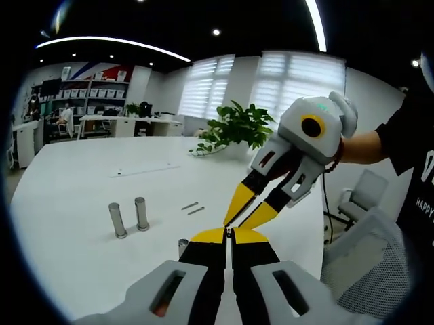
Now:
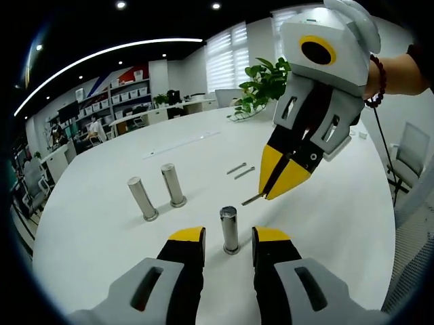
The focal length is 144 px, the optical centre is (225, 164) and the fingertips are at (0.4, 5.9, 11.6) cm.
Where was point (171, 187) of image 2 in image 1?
[140, 216]
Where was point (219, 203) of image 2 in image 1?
[176, 234]
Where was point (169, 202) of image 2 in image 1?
[135, 225]
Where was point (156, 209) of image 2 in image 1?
[126, 229]
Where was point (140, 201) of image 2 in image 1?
[114, 220]
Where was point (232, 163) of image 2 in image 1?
[187, 200]
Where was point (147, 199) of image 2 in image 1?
[121, 220]
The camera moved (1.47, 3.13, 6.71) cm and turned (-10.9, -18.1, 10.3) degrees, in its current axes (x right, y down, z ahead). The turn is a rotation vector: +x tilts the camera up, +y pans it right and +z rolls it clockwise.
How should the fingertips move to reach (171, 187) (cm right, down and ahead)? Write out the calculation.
Same point in image 1: (140, 216)
Lens distortion: too large to triangulate
Depth ≈ 18.6 cm
Right of the camera ≈ -7.4 cm
Down from the camera ≈ 3.1 cm
Offset = (right, down, depth) - fingertips = (-7.4, 3.1, 18.6) - (0.4, 5.9, 11.6) = (-7.8, -2.8, 7.0) cm
Between the fingers? no
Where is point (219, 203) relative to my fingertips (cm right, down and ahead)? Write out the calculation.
Same point in image 1: (176, 234)
Lens distortion: too large to triangulate
Depth ≈ 20.5 cm
Right of the camera = (x - centre x) * depth / focal length = (219 - 225) * 20.5 / 144 = -0.9 cm
Down from the camera = (y - centre y) * depth / focal length = (203 - 164) * 20.5 / 144 = 5.6 cm
Offset = (right, down, depth) - fingertips = (-0.9, 5.6, 20.5) - (0.4, 5.9, 11.6) = (-1.3, -0.3, 8.9) cm
Between the fingers? no
